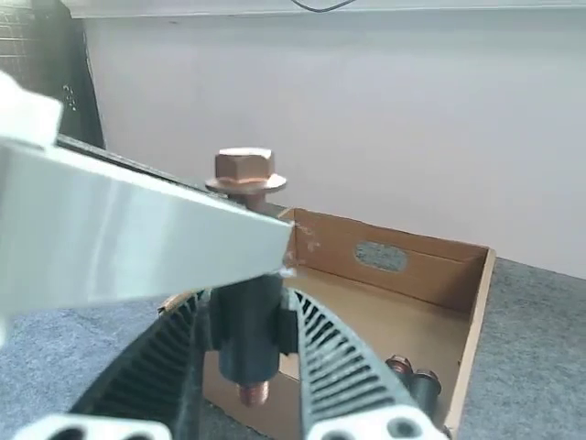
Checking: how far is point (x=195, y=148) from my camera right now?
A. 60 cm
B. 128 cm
A
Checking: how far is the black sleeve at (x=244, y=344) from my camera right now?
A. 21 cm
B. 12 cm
B
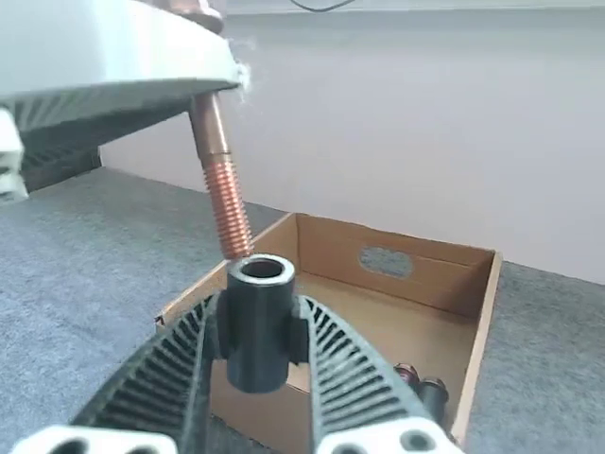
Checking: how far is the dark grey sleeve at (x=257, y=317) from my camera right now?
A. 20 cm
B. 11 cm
B
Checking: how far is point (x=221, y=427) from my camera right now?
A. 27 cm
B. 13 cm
A
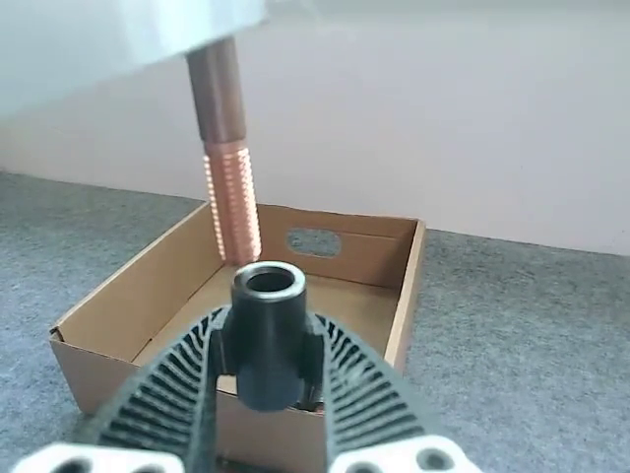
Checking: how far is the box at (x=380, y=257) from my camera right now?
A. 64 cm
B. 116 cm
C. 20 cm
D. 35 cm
D
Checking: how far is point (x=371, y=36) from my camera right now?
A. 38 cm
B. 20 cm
A
